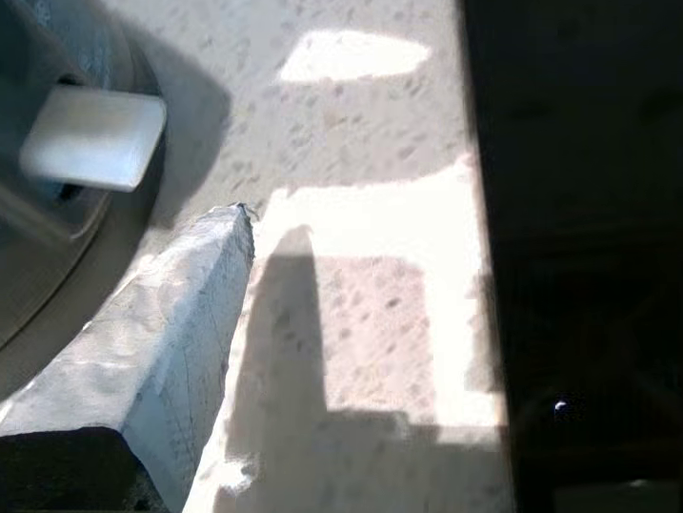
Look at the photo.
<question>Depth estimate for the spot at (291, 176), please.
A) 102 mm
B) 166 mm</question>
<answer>B</answer>
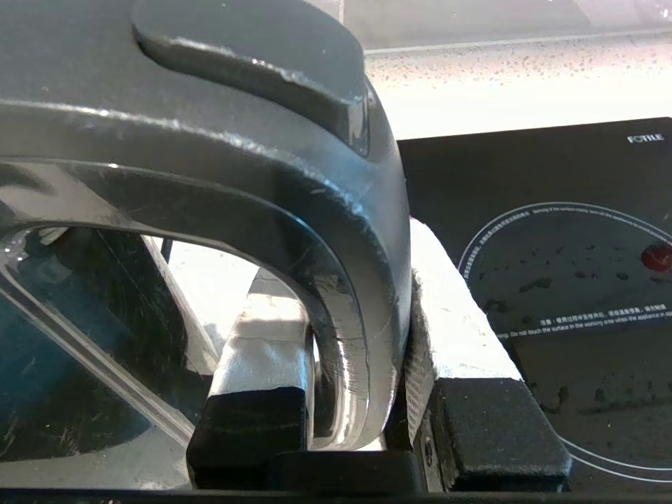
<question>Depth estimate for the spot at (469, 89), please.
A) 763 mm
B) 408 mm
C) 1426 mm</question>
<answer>B</answer>
